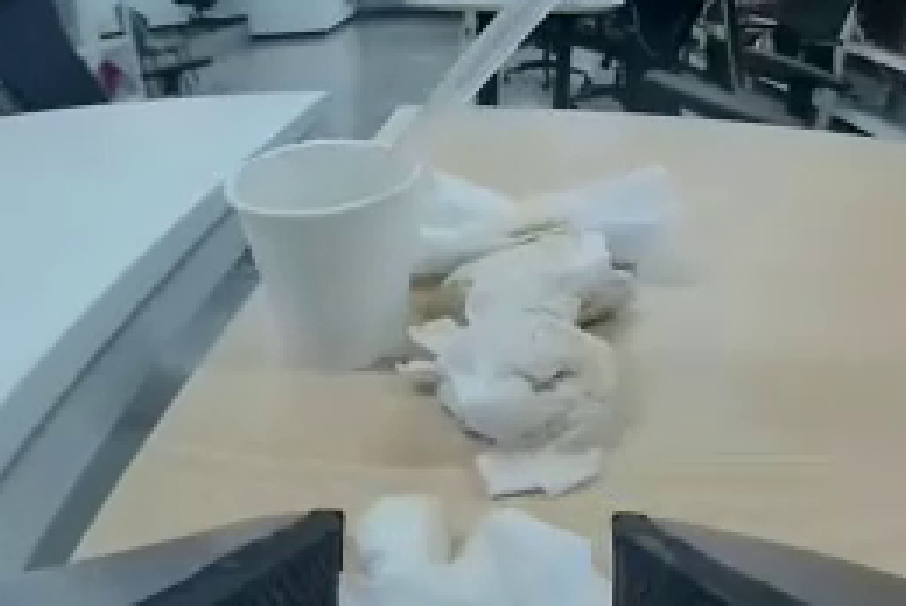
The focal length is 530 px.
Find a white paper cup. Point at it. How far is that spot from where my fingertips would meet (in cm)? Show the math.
Where the fingertips would meet: at (431, 514), depth: about 10.7 cm
White paper cup: at (355, 253), depth: about 17.5 cm
Ahead = object depth - fingertip depth = 17.5 - 10.7 = 6.8 cm
Right of the fingertips: about -3.0 cm
Down from the fingertips: about -5.7 cm
Straight-line distance = sqrt(ahead^2 + right^2 + down^2) = sqrt(6.8^2 + (-3.0)^2 + (-5.7)^2) = 9.4 cm
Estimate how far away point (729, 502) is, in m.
0.145
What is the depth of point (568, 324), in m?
0.175
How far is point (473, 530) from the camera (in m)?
0.139
